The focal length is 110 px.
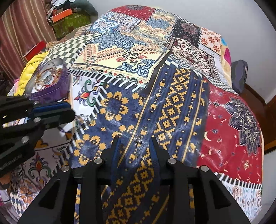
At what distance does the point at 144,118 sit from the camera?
0.145 meters

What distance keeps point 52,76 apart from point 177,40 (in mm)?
479

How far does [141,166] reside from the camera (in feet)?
0.392

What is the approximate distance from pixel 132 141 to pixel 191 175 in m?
0.089

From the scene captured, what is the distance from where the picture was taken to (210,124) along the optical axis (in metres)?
0.125

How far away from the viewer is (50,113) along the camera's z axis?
0.088m

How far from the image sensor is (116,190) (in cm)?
10.3

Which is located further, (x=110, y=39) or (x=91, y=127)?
(x=110, y=39)

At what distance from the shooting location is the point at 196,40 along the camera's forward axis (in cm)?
38.9

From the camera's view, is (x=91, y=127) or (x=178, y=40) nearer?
(x=91, y=127)

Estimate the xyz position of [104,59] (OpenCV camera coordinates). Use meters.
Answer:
(-0.057, -0.090, 0.169)

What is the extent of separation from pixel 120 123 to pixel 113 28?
0.498 meters

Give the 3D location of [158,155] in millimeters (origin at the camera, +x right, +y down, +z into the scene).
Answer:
(17, 36, 85)

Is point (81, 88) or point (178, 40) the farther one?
point (178, 40)

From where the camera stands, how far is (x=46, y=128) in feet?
0.267

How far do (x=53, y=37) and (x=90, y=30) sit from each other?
1.496 meters

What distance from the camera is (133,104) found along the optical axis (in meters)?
0.148
